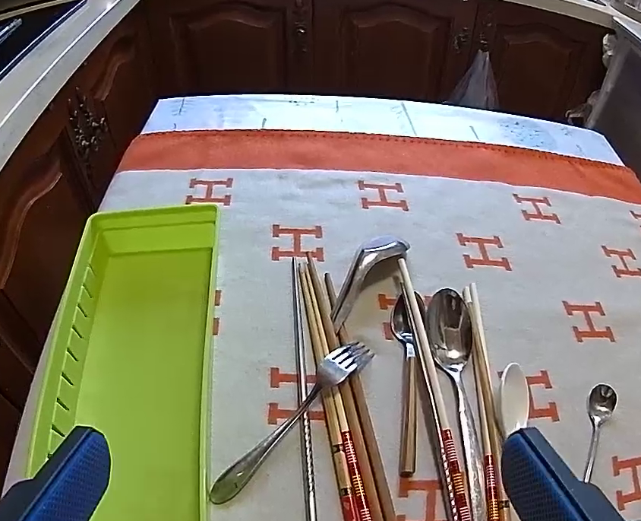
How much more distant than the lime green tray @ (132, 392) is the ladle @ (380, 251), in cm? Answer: 7.4 centimetres more distance.
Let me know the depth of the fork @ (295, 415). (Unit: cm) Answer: It's about 31.1 centimetres away.
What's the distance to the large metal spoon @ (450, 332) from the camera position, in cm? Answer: The depth is 34.6 centimetres.
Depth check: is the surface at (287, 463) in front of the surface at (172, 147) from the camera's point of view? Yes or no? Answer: yes
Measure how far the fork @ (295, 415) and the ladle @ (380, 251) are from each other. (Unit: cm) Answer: Around 15.4 centimetres, point to point.
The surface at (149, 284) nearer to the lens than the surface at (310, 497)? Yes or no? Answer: no
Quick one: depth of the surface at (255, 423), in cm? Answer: I'd say 30.8 centimetres.
